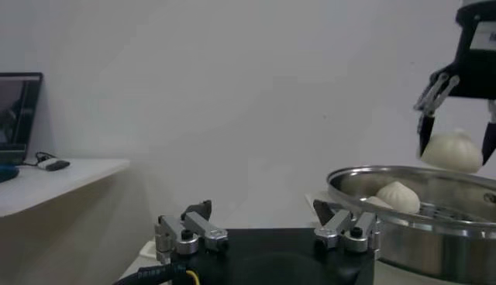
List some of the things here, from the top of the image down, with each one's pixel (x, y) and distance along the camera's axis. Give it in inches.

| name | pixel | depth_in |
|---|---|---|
| black monitor | [18, 91] | 27.8 |
| computer mouse | [50, 164] | 23.3 |
| stainless steel steamer pot | [452, 237] | 10.9 |

